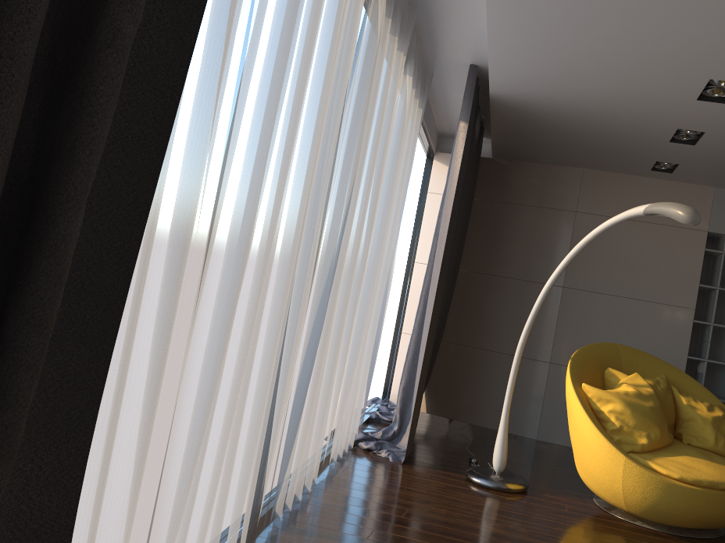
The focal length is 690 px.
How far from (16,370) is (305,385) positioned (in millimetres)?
2145

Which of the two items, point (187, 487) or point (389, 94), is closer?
point (187, 487)

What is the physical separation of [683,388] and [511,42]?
2756mm

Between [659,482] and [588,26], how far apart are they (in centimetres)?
241

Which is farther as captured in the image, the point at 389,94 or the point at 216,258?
the point at 389,94

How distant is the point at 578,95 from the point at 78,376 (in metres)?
3.75

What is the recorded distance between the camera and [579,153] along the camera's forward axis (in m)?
5.57

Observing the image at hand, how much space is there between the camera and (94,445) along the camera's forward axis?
1502 mm

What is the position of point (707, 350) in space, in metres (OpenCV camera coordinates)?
(2.99, 0.69, 5.67)

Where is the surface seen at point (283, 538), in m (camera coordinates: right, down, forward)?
(-0.32, 1.11, 2.92)

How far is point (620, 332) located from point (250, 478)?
426 cm

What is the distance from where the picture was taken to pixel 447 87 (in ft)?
17.0

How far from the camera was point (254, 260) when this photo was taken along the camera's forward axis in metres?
2.19

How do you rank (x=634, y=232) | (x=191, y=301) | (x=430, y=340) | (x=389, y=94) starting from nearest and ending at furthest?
(x=191, y=301), (x=389, y=94), (x=430, y=340), (x=634, y=232)

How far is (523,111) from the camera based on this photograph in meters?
4.76

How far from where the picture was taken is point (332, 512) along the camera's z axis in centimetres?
333

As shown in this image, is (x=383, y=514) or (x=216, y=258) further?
(x=383, y=514)

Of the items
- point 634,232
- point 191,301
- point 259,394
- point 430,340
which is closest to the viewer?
point 191,301

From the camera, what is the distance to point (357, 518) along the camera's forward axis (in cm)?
329

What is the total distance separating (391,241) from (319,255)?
1628mm

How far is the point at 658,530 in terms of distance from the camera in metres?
3.79

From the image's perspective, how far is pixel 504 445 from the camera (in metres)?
4.31

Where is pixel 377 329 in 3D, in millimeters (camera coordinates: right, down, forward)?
(109, 407, 4841)
